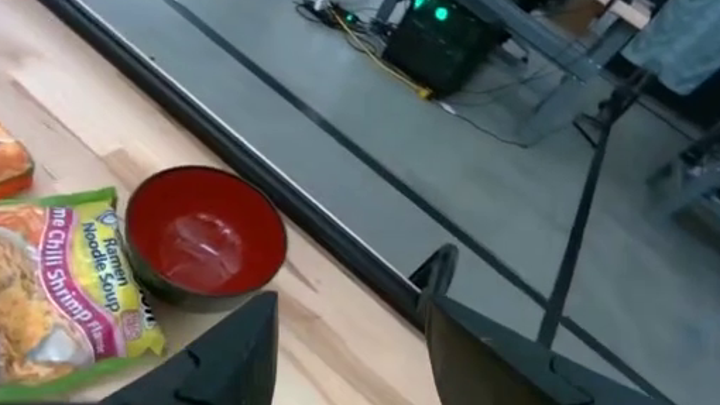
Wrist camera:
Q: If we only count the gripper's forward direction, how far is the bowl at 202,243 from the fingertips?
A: 22.9 cm
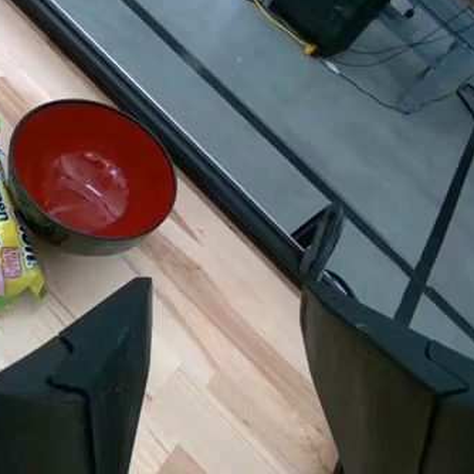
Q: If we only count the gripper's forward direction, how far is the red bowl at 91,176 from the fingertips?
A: 23.1 cm
